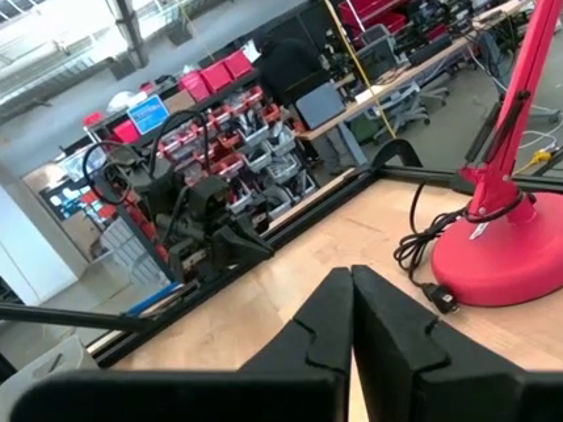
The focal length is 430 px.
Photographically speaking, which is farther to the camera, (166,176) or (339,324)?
(166,176)

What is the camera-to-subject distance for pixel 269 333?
52.4cm

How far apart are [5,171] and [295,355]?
18.886ft

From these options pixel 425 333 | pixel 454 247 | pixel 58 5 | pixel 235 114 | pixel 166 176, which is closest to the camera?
pixel 425 333

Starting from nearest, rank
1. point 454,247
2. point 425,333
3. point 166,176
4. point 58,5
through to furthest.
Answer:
1. point 425,333
2. point 454,247
3. point 166,176
4. point 58,5

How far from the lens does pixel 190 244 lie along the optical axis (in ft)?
1.927

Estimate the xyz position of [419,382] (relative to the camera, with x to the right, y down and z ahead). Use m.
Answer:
(0.019, 0.023, 0.056)

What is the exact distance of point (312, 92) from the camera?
2.383 metres

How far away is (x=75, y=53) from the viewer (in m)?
4.604

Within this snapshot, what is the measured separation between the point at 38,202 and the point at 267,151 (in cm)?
386.2

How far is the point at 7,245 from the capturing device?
4.998 m

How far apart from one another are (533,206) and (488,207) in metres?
0.051

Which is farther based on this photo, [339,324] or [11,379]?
[11,379]

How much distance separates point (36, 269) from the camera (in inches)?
200.34

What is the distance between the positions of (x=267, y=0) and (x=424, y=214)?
191.17 inches

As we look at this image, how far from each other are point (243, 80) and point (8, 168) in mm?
3857

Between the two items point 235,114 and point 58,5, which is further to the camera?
point 58,5

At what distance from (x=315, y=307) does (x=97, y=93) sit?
550.6 cm

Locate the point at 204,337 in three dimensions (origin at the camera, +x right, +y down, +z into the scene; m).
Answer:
(-0.111, 0.184, 0.623)

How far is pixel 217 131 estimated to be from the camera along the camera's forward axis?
2372 mm

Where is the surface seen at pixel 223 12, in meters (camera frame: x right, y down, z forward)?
(-0.637, -2.217, 4.760)

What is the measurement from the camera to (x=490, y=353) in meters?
0.061

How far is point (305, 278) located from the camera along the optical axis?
1.975 ft
